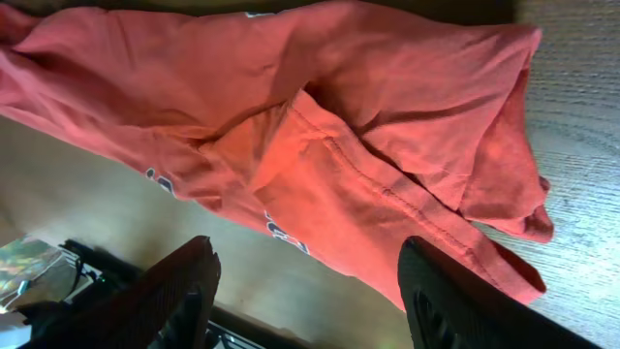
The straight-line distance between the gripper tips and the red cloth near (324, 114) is 9.7 cm.
